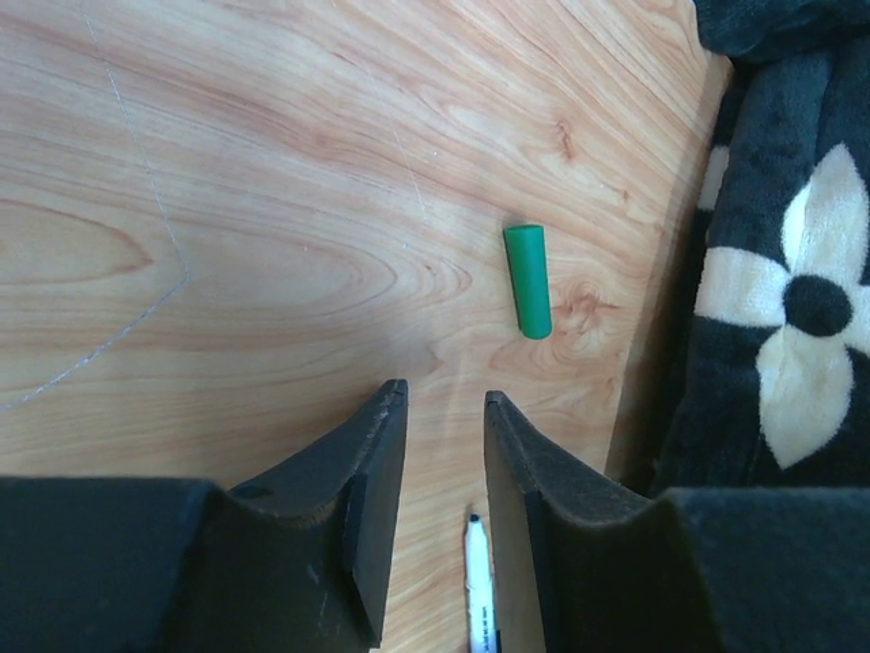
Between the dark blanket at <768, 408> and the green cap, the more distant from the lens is the dark blanket.
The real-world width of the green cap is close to 0.01 m.
